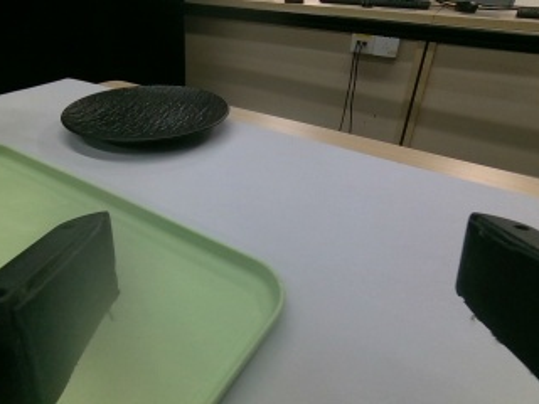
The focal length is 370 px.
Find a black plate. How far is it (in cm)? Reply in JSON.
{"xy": [142, 113], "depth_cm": 49.5}
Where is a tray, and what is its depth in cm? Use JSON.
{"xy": [150, 253], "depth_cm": 26.3}
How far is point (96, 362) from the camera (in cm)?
19.1
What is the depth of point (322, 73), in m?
1.510
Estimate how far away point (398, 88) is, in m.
1.388
